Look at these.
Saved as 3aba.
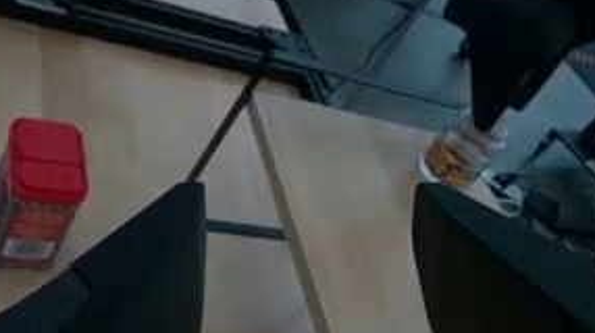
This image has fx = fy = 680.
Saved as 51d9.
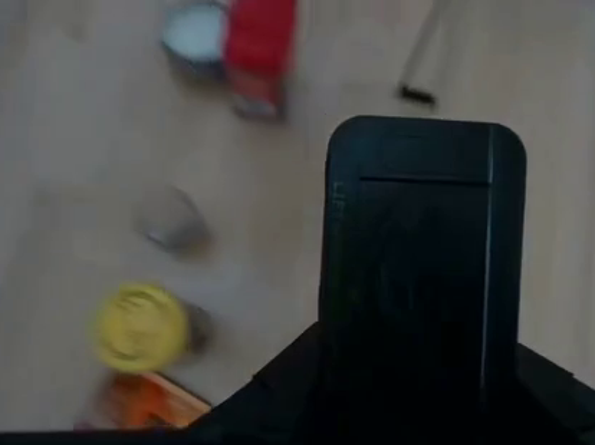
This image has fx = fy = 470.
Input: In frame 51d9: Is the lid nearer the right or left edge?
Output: Left
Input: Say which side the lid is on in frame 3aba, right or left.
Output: Left
